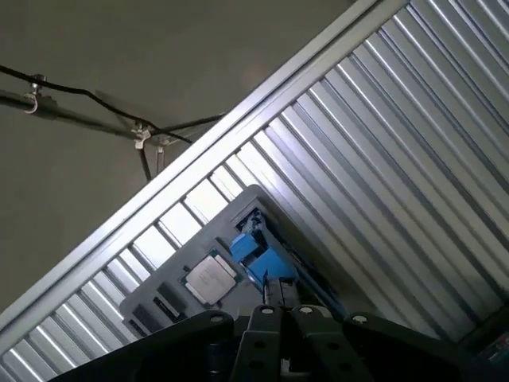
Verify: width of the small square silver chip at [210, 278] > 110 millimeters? No.
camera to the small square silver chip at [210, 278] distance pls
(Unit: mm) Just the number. 327
